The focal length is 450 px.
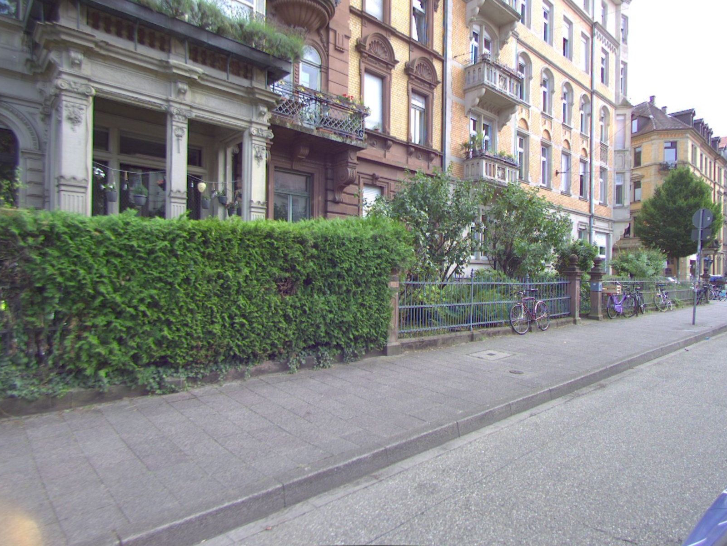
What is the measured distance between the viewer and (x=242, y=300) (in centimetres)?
567

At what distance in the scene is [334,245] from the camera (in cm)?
659

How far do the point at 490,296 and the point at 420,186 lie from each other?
2986 millimetres

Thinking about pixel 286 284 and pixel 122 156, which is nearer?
pixel 286 284

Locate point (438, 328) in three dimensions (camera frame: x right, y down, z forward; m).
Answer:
(1.52, 1.08, 9.15)

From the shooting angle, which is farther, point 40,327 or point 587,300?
point 587,300

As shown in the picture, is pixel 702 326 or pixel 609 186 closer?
pixel 702 326

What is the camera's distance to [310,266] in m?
6.30

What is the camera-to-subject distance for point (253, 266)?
18.9 feet

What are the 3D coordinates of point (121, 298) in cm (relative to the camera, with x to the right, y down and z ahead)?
(-253, 25, 480)

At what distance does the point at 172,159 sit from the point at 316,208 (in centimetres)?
538

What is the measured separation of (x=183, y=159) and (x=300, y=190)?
11.7 feet

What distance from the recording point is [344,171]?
13.7 meters

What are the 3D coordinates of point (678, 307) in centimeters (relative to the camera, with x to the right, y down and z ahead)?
(1280, 136, 1804)

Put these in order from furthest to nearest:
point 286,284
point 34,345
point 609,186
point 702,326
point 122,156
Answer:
1. point 609,186
2. point 702,326
3. point 122,156
4. point 286,284
5. point 34,345

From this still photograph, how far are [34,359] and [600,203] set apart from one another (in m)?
30.1

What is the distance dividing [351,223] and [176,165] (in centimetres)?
411

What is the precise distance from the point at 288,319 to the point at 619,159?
31.2 m

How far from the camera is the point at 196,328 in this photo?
5.31m

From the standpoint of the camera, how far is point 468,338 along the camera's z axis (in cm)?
895

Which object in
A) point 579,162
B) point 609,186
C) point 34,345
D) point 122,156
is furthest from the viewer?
point 609,186

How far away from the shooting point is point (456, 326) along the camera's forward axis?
9169mm

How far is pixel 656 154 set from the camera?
4426cm
